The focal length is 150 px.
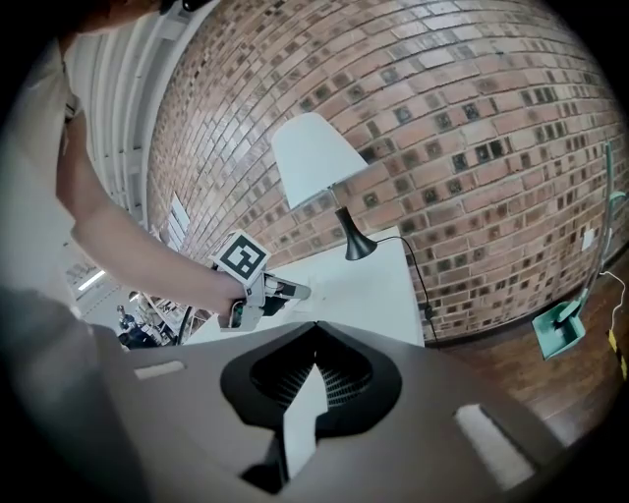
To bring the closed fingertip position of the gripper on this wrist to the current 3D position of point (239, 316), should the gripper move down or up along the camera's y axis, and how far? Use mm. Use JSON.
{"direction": "down", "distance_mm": 55}

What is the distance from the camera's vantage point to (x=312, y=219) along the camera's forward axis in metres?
0.550

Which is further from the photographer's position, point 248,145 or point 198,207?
point 198,207

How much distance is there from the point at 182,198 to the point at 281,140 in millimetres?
1137

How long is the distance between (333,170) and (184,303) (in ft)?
1.111

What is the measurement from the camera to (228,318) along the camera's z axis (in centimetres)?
21.5

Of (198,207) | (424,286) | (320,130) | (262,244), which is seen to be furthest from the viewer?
(198,207)

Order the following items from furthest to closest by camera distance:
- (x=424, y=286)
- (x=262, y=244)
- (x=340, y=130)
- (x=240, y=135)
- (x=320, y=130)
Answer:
(x=262, y=244) → (x=240, y=135) → (x=424, y=286) → (x=340, y=130) → (x=320, y=130)

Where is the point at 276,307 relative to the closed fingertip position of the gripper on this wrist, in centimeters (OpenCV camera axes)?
(-7.2, 6.2, 17.6)

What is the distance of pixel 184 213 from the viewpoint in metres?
0.957

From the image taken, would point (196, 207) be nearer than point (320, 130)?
No

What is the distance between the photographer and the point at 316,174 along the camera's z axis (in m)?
0.265

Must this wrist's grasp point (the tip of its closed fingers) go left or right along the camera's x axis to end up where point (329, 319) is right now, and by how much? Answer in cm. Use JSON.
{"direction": "right", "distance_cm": 3.1}

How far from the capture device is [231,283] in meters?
0.204

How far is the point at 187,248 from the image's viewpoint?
4.053 feet

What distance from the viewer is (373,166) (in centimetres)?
38.4

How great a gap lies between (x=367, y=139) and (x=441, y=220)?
12.90 inches

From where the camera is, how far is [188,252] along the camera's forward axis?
1284 mm

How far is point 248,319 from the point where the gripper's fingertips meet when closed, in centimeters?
16.6

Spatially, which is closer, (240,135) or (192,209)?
(240,135)

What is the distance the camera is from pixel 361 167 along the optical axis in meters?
0.268

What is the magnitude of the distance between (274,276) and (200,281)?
0.117m

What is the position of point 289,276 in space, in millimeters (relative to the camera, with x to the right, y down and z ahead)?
(-100, 97, 549)

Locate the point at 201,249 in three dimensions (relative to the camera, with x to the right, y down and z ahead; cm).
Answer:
(-95.7, -1.4, 107.3)

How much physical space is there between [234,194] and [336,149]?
0.588 m

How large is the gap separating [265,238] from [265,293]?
0.499m

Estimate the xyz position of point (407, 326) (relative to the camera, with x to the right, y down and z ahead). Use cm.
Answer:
(11.3, 9.4, 15.6)
